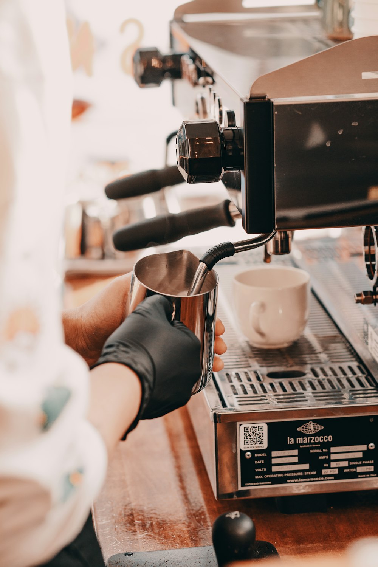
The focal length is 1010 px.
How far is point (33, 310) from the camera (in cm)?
73.0
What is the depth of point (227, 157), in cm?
93.2
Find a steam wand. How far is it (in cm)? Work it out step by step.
Location: (222, 254)
Endpoints: (188, 292), (274, 230)
Size in the image = sqrt((274 - 188)^2 + (292 - 230)^2) = 106 px
Actual size: about 10.3 cm
Depth = focal length * actual size / size in the image = 1010 * 10.3 / 106 = 98.1 cm
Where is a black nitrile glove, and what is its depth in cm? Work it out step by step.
Location: (156, 357)
Endpoints: (141, 302), (171, 410)
Size in the image = sqrt((171 - 141)^2 + (410 - 302)^2) = 112 px
Actual size: about 9.8 cm
Depth = focal length * actual size / size in the image = 1010 * 9.8 / 112 = 88.4 cm
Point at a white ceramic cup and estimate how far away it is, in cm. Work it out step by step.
Location: (271, 304)
Endpoints: (269, 348), (273, 266)
Size in the image = sqrt((273 - 269)^2 + (348 - 266)^2) = 82 px
Actual size: about 9.8 cm
Depth = focal length * actual size / size in the image = 1010 * 9.8 / 82 = 120.7 cm
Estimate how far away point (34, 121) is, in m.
0.731
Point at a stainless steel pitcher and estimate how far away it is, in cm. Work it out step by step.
Location: (185, 307)
Endpoints: (154, 254), (212, 372)
Size in the image = sqrt((212 - 154)^2 + (372 - 254)^2) = 131 px
Actual size: about 12.6 cm
Depth = focal length * actual size / size in the image = 1010 * 12.6 / 131 = 97.1 cm
